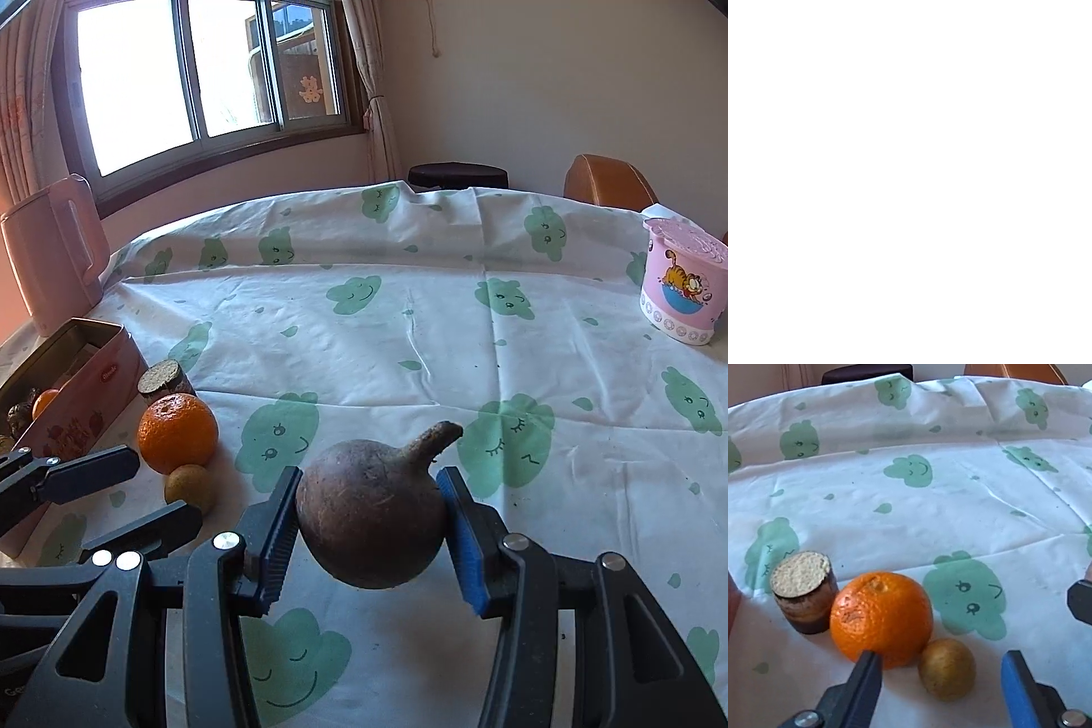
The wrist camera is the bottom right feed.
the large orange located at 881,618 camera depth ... 0.124 m
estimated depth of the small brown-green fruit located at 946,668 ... 0.117 m
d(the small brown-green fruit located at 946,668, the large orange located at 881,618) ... 0.033 m
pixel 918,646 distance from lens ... 0.130 m
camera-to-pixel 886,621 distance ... 0.124 m
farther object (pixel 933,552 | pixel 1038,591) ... pixel 933,552
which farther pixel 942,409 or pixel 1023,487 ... pixel 942,409
